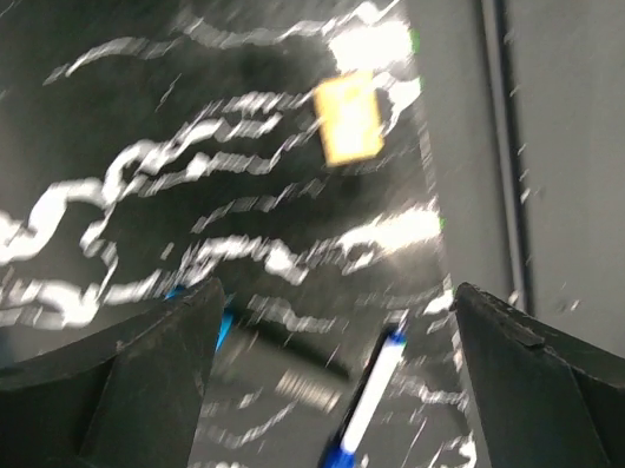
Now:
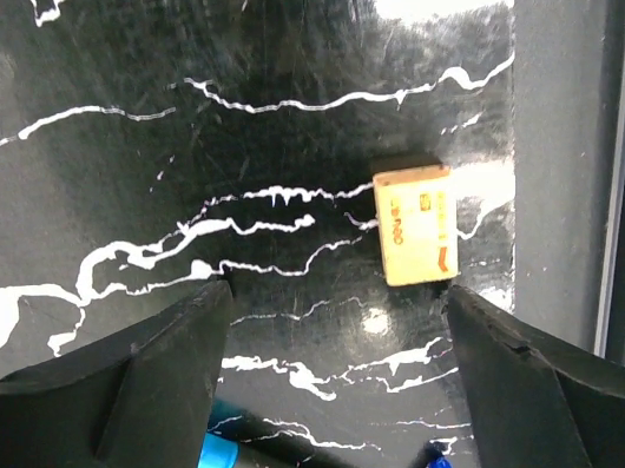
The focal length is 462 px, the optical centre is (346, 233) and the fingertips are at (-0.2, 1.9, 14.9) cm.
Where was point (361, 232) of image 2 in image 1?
[308, 133]
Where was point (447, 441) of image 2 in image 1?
[399, 317]
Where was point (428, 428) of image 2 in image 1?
[382, 305]
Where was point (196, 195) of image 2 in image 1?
[190, 110]
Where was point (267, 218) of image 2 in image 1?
[239, 128]
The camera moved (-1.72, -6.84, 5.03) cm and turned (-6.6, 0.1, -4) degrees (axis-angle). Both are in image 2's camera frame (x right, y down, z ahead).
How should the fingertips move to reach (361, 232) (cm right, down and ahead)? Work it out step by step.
Same point in image 1: (308, 133)
Lens distortion: small
Corrected for the turn = (308, 133) rotated by (6.6, -0.1, 4) degrees = (315, 73)
Parallax in y = 73 - 232 = -159 px
Pixels from centre = 73 - 233 = -160 px
Depth = (focal length · move down - pixels from centre · move ahead) / parallax = (462 · (-6.84) - (-160) · 5.03) / (-159) = (-3160.08 - (-804.8)) / (-159) = -2355.28 / (-159) = 14.8 cm
Right of the camera = (x - centre x) · depth / focal length = (361 - 346) · 14.8 / 462 = 0.5 cm
Down from the camera = (y - centre y) · depth / focal length = (232 - 233) · 14.8 / 462 = 0.0 cm
From the fingertips = (right, down, depth) - fingertips = (0.5, 0.0, 14.8) - (-0.2, 1.9, 14.9) = (0.7, -1.9, -0.1) cm
Is that point where the fingertips would close? maybe
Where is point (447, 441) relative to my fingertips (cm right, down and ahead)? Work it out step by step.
Same point in image 1: (399, 317)
Lens distortion: small
Corrected for the turn = (399, 317) rotated by (6.6, -0.1, 4) degrees = (393, 266)
Parallax in y = 266 - 441 = -175 px
Pixels from centre = 266 - 233 = 33 px
Depth = (focal length · move down - pixels from centre · move ahead) / parallax = (462 · (-6.84) - 33 · 5.03) / (-175) = (-3160.08 - 165.99) / (-175) = -3326.07 / (-175) = 19.0 cm
Right of the camera ≈ 4.2 cm
Down from the camera ≈ 8.7 cm
From the fingertips = (right, down, depth) - fingertips = (4.2, 8.7, 19.0) - (-0.2, 1.9, 14.9) = (4.4, 6.8, 4.1) cm
Is that point where the fingertips would close? no
